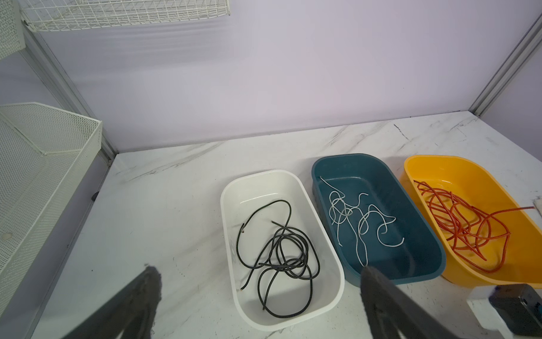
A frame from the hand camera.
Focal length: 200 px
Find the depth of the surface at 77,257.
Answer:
14.6 inches.
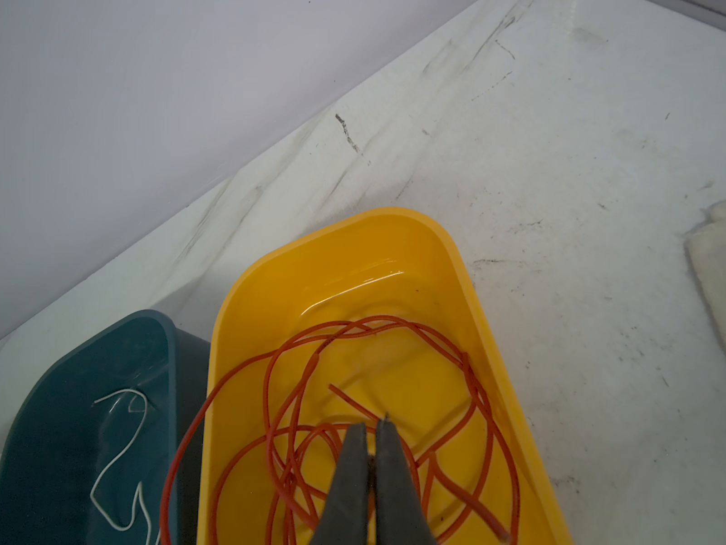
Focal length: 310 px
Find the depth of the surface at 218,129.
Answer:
14.5 inches.
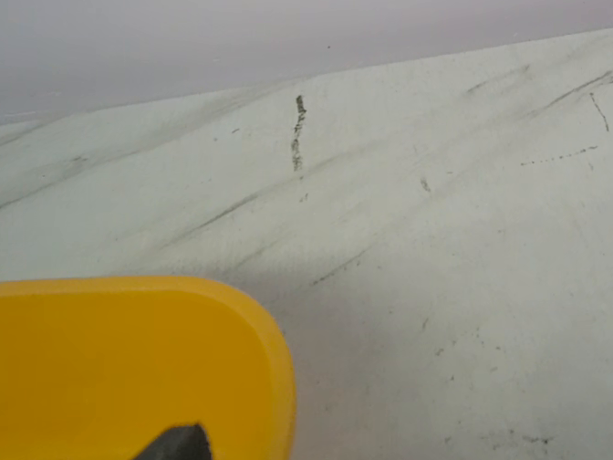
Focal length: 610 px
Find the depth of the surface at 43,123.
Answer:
16.8 inches.
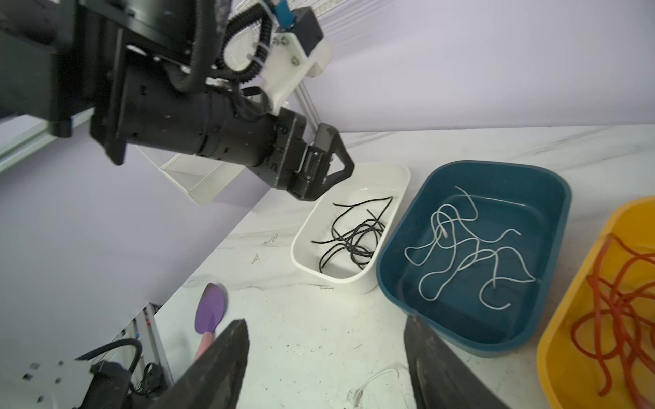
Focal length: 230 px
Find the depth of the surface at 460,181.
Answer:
15.0 inches.
